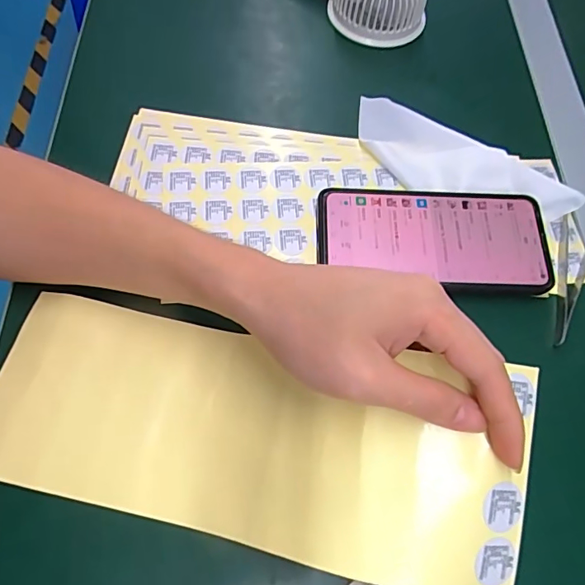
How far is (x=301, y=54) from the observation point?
1.392 feet

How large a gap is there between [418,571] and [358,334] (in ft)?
0.375

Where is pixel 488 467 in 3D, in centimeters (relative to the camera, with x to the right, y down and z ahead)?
(9.2, 8.3, 22.0)

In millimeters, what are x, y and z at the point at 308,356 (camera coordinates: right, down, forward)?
(7, 29, 213)

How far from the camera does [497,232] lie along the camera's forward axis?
33.1 cm

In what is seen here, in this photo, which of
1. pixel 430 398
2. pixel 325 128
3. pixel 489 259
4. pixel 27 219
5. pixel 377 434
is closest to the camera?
pixel 430 398

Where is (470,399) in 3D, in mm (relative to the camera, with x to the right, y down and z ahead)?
(83, 50, 218)

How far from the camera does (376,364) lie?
20.4 centimetres

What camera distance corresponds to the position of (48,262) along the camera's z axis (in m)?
0.272

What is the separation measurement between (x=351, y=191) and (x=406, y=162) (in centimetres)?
6.0

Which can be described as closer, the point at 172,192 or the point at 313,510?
the point at 313,510

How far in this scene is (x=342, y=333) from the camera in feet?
0.676

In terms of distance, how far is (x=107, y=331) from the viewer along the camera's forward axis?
0.287m

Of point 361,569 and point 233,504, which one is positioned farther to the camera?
point 233,504

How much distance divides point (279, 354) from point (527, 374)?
12.2 centimetres

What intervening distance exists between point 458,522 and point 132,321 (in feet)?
0.699

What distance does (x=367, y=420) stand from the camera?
23.5cm

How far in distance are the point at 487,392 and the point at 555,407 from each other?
132mm

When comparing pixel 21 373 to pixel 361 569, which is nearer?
pixel 361 569

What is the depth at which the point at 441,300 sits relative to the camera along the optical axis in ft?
0.659

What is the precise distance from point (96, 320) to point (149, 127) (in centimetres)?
16.5

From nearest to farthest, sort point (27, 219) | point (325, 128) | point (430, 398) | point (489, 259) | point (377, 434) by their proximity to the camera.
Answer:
point (430, 398) < point (377, 434) < point (27, 219) < point (489, 259) < point (325, 128)

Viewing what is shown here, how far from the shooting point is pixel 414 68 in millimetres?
433
